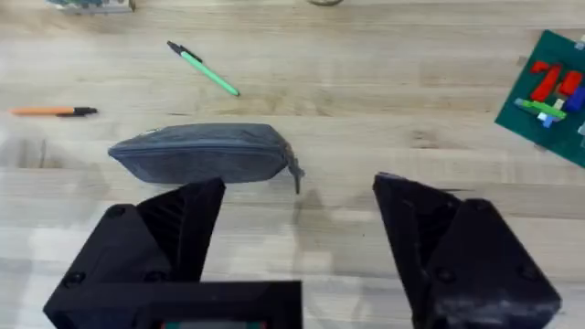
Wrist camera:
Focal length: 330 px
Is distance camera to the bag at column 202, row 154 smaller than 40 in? yes
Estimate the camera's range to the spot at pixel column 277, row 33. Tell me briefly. Close to 20.6 in.
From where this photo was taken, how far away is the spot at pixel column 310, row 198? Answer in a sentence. Its depth is about 18.8 in.
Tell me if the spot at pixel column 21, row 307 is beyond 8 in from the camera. yes
